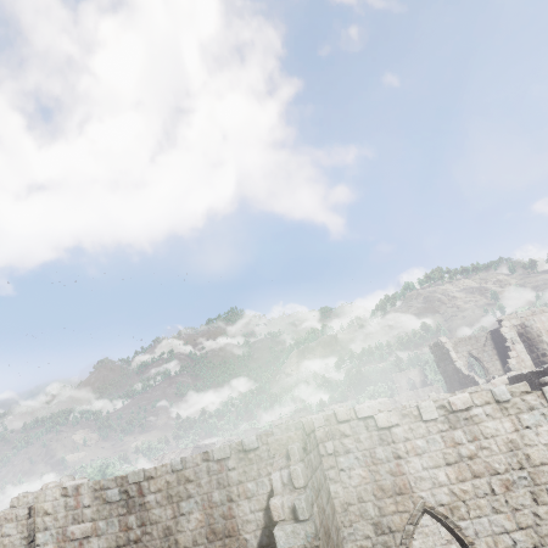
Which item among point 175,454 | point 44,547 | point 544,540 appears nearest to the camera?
point 544,540

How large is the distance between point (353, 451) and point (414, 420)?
1927 millimetres

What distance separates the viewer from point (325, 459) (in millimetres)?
11040

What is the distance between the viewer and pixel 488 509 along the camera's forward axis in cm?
1028

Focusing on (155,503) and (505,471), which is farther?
(155,503)

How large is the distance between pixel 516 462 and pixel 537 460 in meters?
0.48

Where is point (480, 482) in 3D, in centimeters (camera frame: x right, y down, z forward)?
(531, 551, 1049)

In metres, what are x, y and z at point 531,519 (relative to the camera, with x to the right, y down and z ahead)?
(6.33, 6.16, 10.08)

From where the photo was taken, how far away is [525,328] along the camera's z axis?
22055 millimetres

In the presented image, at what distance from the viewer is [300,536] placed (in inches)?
265

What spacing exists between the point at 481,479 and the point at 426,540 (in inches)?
408

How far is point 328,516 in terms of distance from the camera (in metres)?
8.99

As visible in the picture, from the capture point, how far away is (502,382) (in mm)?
19724

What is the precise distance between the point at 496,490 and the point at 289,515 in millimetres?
6426

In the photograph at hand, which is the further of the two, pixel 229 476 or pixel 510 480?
pixel 229 476

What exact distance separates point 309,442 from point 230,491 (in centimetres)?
354

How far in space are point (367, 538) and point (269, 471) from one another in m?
3.04

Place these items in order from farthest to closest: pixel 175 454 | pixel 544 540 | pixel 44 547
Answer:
pixel 175 454
pixel 44 547
pixel 544 540

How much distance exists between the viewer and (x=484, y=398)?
1123cm

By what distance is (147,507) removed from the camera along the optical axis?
1166 cm

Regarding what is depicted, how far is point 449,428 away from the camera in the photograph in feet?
36.4

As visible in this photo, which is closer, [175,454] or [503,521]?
[503,521]

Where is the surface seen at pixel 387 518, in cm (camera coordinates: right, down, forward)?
(297, 658, 1051)
